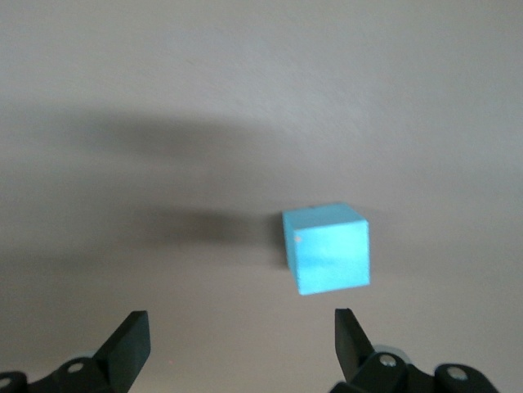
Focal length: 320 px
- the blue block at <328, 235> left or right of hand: right
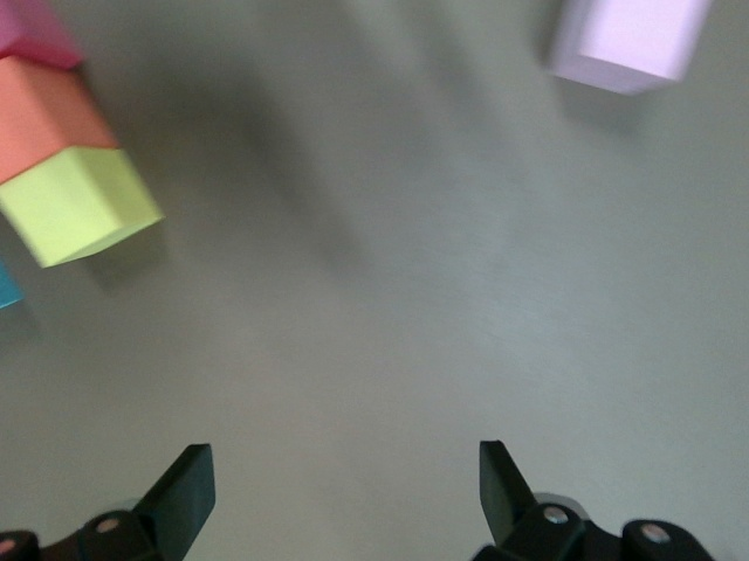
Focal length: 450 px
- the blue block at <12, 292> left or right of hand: left
